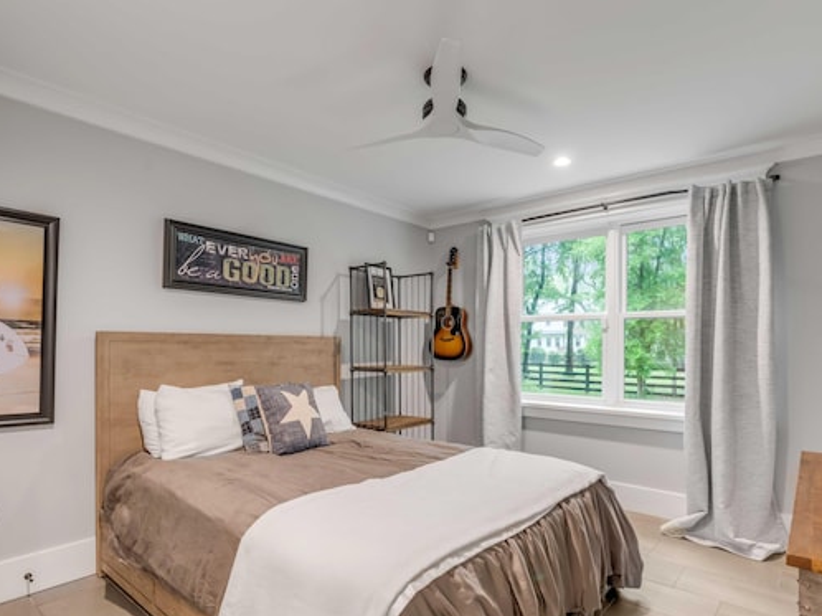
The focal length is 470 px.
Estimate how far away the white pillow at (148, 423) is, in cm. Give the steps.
Opposite edges: (147, 389), (152, 456)
Physical size ≈ 36.3 cm
Apparent size = √((152 - 147)² + (456 - 389)²) = 67 px
Distance = focal length · physical size / apparent size = 470 · 36.3 / 67 = 254.6 cm
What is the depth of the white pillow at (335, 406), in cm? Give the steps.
Opposite edges: (321, 385), (342, 432)
Physical size ≈ 34.8 cm
Apparent size = √((342 - 321)² + (432 - 385)²) = 51 px
Distance = focal length · physical size / apparent size = 470 · 34.8 / 51 = 320.7 cm
